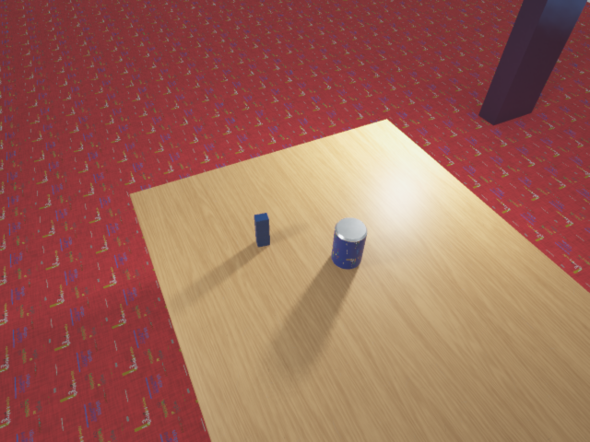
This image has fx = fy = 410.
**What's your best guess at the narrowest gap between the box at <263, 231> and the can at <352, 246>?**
0.154m

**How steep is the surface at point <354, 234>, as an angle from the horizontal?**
1 degree

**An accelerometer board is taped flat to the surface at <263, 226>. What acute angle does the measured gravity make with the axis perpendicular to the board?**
90 degrees

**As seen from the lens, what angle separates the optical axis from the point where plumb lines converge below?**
43 degrees

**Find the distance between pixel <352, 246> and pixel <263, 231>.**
0.219m

